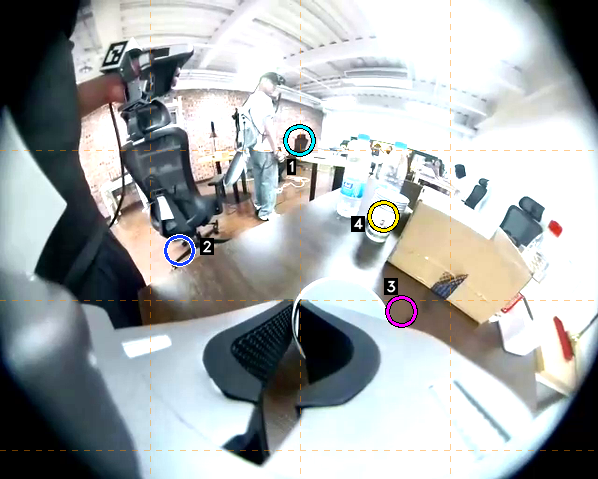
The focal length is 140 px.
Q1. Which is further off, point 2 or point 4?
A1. point 2

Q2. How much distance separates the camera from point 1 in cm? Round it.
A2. ~402cm

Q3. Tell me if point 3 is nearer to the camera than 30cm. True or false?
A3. true

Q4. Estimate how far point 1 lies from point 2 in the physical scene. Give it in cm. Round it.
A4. ~439cm

